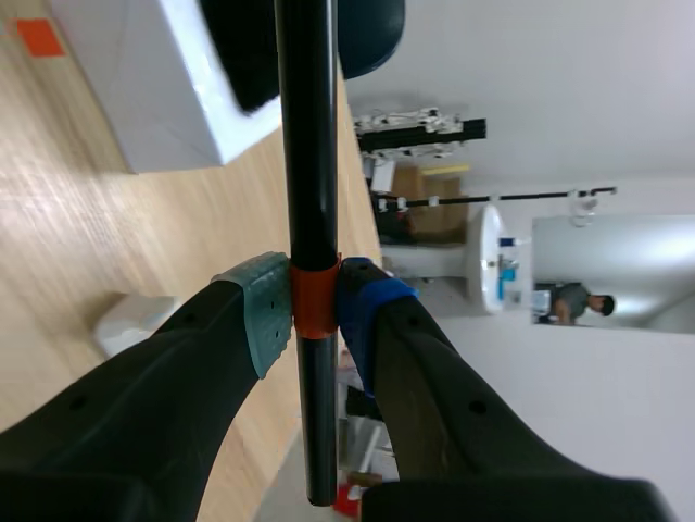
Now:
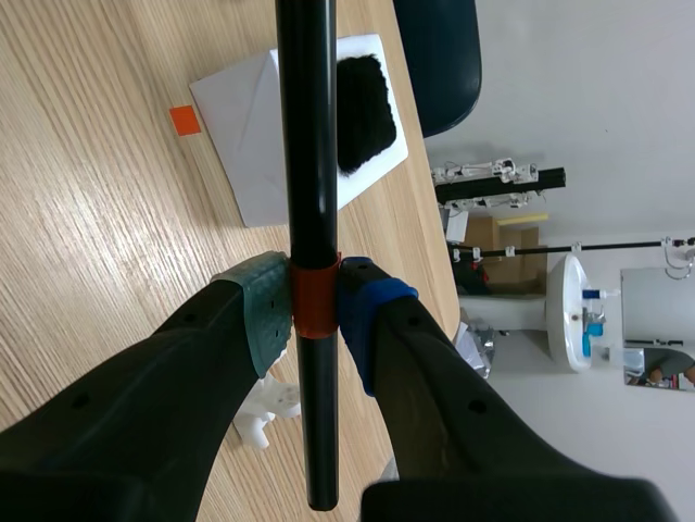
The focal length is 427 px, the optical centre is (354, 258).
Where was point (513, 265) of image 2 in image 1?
[436, 215]
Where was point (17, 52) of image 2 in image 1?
out of view
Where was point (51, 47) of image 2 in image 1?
out of view
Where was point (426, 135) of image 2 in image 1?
[347, 77]
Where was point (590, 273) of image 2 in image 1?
[506, 222]
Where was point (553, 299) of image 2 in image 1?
[472, 247]
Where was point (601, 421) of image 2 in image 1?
[510, 357]
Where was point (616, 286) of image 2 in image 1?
[528, 234]
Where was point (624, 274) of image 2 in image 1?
[536, 223]
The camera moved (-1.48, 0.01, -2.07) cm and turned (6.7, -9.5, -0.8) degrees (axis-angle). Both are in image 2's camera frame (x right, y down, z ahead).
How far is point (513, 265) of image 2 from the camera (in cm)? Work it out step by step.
Same point in image 1: (436, 215)
Lens distortion: small
Without the rotation = (436, 215) rotated by (-6.7, 9.5, 0.8) degrees = (512, 266)
Disparity in x = 512 − 513 = -1 px, too small to triangulate
Depth by eye ≈ 242.2 cm
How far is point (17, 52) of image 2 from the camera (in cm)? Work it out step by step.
Same point in image 1: out of view, so can't triangulate
Depth by eye ≈ 21.0 cm
